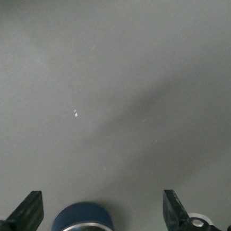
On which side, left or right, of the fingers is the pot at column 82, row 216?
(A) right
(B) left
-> B
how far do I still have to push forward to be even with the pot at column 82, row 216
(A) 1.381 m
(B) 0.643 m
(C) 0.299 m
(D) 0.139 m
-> C
